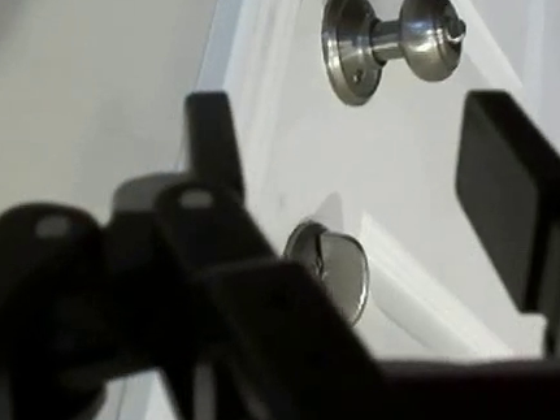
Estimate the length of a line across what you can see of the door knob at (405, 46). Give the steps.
Actual size ≈ 7.5 cm
Opposite edges: (322, 44), (460, 48)
Apparent size = √((460 - 322)² + (48 - 44)²) = 138 px
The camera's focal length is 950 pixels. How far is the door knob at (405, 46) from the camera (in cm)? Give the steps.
Depth = focal length × actual size / apparent size = 950 × 7.5 / 138 = 51.6 cm
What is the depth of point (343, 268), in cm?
47.4
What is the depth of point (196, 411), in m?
0.110
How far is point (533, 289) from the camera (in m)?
0.139
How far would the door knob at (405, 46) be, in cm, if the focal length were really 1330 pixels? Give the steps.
Depth = focal length × actual size / apparent size = 1330 × 7.5 / 138 = 72.3 cm
